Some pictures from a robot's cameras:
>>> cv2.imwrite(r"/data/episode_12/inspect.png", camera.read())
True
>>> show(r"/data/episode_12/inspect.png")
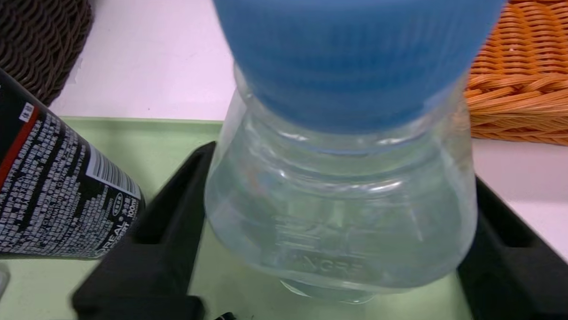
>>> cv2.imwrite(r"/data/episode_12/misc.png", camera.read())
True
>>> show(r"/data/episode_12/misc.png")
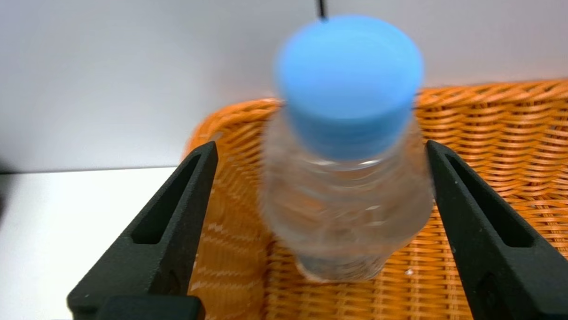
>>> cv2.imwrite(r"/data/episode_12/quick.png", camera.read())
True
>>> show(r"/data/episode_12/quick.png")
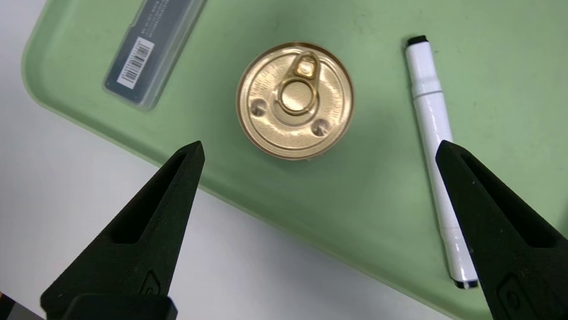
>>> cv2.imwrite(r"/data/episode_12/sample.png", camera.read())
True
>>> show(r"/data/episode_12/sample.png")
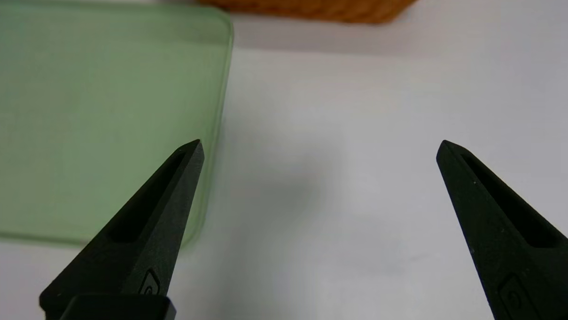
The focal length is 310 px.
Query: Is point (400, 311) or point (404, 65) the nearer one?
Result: Point (400, 311).
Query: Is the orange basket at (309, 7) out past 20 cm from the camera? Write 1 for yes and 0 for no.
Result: 1
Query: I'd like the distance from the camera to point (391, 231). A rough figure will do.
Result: 28 cm.
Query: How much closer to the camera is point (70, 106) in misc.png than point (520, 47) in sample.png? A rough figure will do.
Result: 10 cm.
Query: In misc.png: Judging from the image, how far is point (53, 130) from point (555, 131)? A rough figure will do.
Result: 36 cm.
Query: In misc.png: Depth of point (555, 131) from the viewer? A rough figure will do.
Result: 18 cm.
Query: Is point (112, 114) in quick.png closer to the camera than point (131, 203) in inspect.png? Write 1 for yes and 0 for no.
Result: 0
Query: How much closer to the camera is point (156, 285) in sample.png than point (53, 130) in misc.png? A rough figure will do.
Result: 18 cm.
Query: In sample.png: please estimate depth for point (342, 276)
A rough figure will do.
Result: 27 cm.
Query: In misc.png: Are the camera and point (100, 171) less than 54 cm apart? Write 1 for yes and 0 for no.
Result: 1
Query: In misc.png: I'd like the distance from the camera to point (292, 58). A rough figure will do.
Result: 17 cm.
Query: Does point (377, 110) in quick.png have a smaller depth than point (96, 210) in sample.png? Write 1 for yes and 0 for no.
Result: 1
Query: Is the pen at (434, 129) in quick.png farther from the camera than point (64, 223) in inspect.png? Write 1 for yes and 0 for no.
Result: 1
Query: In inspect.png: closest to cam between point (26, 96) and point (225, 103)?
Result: Point (26, 96).
